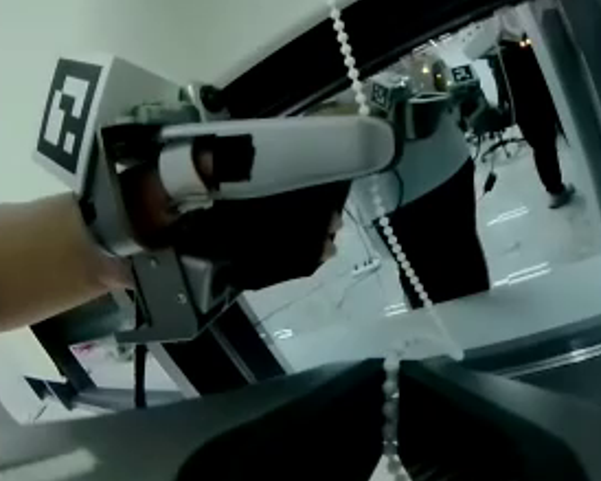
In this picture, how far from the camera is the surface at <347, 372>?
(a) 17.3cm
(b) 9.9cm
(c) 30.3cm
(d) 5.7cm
(b)
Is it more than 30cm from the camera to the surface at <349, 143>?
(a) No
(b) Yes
(a)
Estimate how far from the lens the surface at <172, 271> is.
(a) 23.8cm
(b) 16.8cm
(b)
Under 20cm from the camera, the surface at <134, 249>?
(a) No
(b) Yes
(b)
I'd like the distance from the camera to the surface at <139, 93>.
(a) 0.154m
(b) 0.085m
(a)
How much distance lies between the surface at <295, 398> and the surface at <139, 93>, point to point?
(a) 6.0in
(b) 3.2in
(a)
